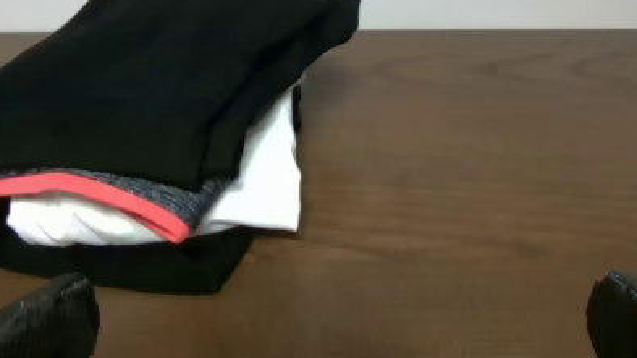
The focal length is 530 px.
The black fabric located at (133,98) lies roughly 23.6 centimetres from the fingertips.
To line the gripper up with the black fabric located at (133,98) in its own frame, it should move 12.0 centimetres left and 4.9 centimetres down.
